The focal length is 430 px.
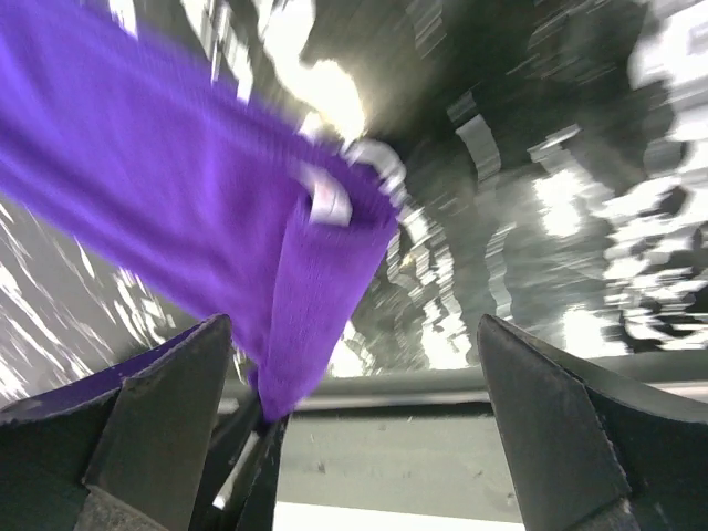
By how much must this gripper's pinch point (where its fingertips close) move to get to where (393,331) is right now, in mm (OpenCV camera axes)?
(23, 17, 110)

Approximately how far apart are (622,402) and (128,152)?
0.824ft

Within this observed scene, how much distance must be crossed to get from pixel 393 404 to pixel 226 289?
0.139 meters

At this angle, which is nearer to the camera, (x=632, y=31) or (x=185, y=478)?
(x=185, y=478)

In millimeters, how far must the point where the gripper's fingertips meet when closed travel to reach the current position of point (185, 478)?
67

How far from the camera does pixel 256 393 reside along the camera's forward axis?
231 mm

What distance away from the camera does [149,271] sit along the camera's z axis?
27.7 centimetres

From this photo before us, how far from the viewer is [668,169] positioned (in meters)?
0.170

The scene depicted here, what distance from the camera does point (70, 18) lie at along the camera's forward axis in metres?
0.204

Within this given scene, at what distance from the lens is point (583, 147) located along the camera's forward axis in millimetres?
175

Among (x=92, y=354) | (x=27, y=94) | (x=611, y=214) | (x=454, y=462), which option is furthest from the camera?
(x=92, y=354)

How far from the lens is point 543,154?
18.0cm

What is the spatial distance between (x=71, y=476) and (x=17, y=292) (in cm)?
37.4

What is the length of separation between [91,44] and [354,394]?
25.5cm

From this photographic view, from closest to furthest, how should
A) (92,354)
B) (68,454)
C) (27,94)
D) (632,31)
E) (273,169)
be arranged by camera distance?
(68,454) → (632,31) → (273,169) → (27,94) → (92,354)

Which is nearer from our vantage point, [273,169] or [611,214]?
[611,214]

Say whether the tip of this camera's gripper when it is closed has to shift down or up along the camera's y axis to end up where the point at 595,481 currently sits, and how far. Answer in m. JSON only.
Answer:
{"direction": "down", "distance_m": 0.019}

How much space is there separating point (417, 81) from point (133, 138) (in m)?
0.154

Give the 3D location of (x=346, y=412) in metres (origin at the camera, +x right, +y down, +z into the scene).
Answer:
(-0.009, 0.105, 0.319)

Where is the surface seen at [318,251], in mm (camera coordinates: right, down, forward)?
(-18, -8, 193)

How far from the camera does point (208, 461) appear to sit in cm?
19.2

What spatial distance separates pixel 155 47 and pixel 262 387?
0.174 meters

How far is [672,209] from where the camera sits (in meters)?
0.177

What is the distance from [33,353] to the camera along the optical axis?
0.405m

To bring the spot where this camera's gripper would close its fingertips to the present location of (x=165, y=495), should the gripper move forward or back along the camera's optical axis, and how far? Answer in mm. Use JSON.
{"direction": "back", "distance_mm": 50}

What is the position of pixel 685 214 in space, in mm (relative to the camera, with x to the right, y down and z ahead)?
(135, -23, 177)
